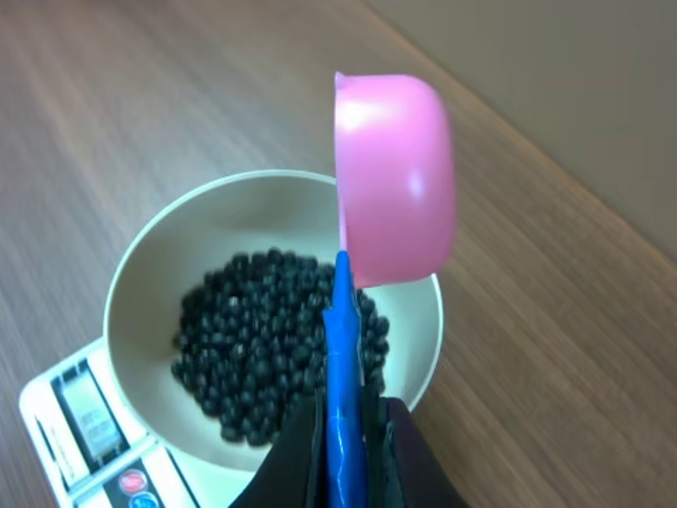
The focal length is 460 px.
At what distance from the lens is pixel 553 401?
0.316 meters

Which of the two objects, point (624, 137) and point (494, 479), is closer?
point (494, 479)

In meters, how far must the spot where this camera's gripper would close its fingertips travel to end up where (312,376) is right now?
0.171

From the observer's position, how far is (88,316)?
32.7 cm

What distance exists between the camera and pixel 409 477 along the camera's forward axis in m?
0.062

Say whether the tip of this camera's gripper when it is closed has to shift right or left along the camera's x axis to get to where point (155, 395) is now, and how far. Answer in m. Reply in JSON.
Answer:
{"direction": "left", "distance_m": 0.096}

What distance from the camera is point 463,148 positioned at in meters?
0.437

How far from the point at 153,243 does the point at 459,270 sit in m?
0.230

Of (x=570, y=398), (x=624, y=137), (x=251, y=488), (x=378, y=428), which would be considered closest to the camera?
(x=251, y=488)

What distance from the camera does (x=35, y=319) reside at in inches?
12.78

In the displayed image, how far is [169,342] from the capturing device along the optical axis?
27.1cm

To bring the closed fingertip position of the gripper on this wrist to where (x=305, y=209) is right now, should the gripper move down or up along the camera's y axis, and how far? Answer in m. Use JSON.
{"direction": "up", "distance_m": 0.063}

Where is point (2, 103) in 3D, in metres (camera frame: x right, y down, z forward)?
(-0.308, -0.138, 0.427)

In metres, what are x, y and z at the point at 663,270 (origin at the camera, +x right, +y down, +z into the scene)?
(0.279, 0.014, 0.380)

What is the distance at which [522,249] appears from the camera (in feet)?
1.251

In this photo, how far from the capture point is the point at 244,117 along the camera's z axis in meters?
0.438

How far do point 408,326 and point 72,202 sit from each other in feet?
0.957

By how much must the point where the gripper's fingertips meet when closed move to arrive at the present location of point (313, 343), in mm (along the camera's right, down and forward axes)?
(-18, 18, 175)

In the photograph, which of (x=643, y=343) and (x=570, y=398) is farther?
(x=643, y=343)

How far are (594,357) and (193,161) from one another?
0.364 meters

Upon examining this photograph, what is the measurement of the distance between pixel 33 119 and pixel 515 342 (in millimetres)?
457

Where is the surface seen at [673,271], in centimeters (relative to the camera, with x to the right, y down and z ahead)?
(28.8, 1.5, 37.9)

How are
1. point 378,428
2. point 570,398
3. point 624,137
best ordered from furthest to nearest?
point 624,137 → point 570,398 → point 378,428

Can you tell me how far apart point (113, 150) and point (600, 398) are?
441 millimetres

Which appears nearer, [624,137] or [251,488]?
[251,488]

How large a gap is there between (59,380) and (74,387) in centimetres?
1.1

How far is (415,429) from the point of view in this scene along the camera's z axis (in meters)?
0.077
